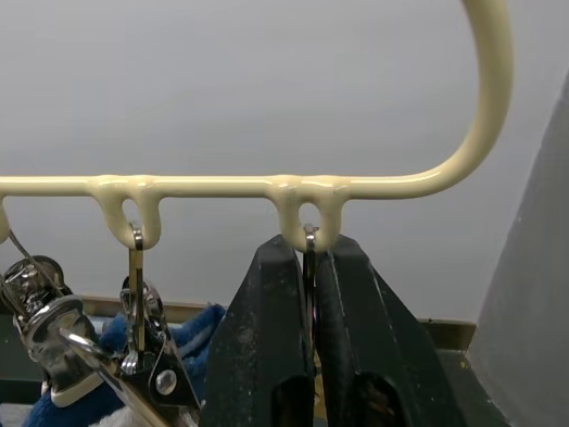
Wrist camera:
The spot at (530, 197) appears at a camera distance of 79.5 cm.
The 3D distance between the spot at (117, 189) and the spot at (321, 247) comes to 4.4 cm.
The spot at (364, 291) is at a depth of 7.5 cm.
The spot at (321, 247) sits 8.6 cm from the camera.
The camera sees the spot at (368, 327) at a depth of 6.8 cm.
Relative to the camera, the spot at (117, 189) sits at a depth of 8.7 cm.
